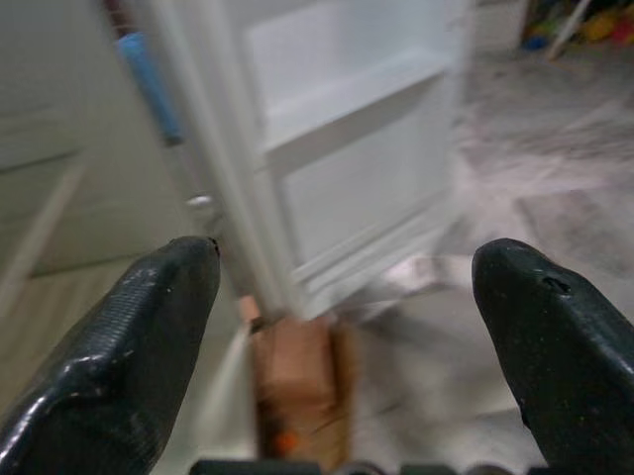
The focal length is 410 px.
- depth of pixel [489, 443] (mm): 792
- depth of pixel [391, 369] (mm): 905
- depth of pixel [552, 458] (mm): 73
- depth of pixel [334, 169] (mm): 600
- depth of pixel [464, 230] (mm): 1175
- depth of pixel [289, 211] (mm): 597
